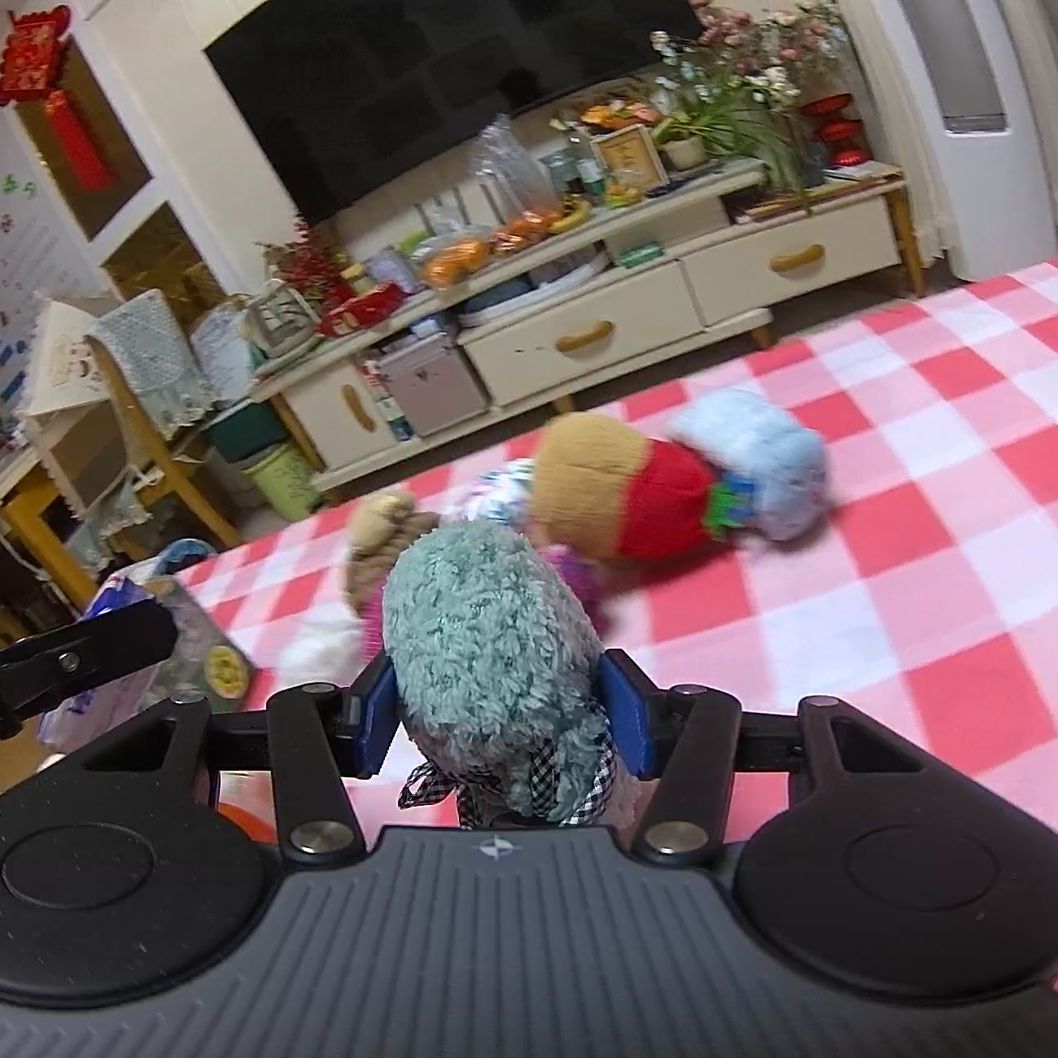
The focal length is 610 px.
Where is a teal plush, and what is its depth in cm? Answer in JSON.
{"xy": [486, 642], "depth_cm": 11.3}
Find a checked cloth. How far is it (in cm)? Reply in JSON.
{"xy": [942, 529], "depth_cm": 23.9}
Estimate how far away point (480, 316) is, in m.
1.338
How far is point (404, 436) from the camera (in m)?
1.524
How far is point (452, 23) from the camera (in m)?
1.087
